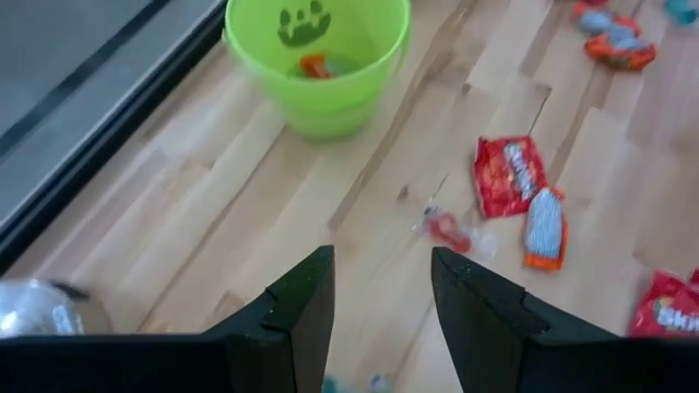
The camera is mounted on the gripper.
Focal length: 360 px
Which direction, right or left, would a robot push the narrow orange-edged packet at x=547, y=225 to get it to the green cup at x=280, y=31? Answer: Left
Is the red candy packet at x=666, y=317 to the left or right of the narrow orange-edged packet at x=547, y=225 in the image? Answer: Right
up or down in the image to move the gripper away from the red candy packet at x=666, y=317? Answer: Up
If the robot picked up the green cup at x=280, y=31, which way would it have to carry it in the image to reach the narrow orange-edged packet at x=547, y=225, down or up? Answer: Down
